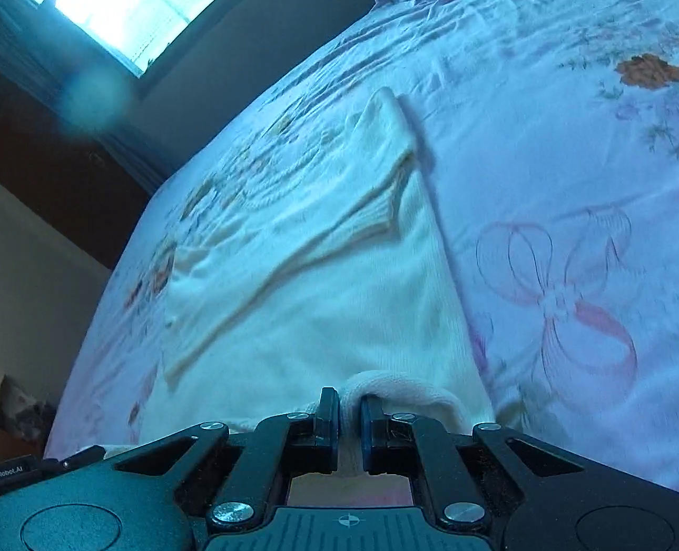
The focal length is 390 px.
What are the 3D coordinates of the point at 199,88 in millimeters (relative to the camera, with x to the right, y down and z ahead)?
(-746, -1010, 1846)

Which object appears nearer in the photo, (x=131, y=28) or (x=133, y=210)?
(x=131, y=28)

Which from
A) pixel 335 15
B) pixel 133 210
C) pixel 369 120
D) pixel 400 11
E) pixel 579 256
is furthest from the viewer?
pixel 133 210

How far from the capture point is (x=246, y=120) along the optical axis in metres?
1.110

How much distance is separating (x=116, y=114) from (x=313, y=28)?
1.206 meters

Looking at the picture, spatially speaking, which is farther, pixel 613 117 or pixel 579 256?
pixel 613 117

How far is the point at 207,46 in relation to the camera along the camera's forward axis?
1.703 metres

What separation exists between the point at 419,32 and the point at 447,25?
0.261 ft

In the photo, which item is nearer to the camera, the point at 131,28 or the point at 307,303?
the point at 307,303

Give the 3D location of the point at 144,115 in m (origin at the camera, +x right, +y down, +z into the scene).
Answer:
(-1.106, -0.929, 1.918)

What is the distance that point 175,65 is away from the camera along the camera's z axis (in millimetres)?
1760

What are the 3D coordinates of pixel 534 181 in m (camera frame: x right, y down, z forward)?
(0.130, -0.065, 0.237)

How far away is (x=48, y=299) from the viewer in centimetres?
216.8

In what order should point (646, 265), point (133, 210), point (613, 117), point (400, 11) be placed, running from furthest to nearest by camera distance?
point (133, 210)
point (400, 11)
point (613, 117)
point (646, 265)

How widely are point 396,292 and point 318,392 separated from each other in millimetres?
85

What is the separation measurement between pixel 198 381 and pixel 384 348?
0.214 metres

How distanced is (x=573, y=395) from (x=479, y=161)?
19.7 cm

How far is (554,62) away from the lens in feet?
0.993

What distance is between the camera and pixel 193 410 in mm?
339

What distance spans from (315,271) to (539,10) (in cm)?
45.5

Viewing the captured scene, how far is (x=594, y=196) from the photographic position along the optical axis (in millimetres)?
198

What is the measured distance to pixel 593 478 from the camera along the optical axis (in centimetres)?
5.6

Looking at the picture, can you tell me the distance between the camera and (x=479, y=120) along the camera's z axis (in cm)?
32.0
